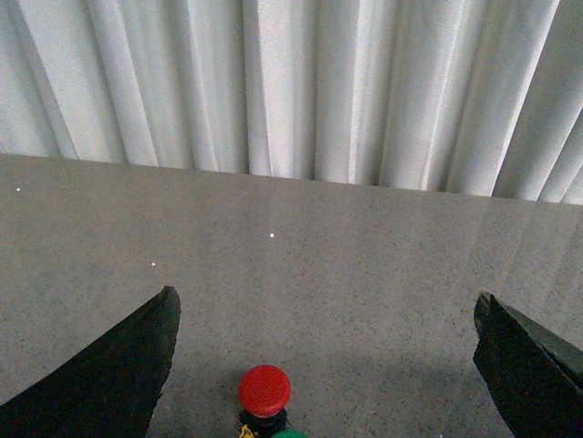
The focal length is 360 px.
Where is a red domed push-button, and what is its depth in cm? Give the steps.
Pixel: (266, 387)
Endpoints: (239, 391), (291, 391)
Size in the image = 291 - 239 = 52 px
Actual size ~ 3.8 cm
Depth = focal length * actual size / size in the image = 360 * 3.8 / 52 = 26.3 cm
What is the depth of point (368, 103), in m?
0.64
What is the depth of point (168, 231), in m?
0.57
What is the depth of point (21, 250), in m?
0.52
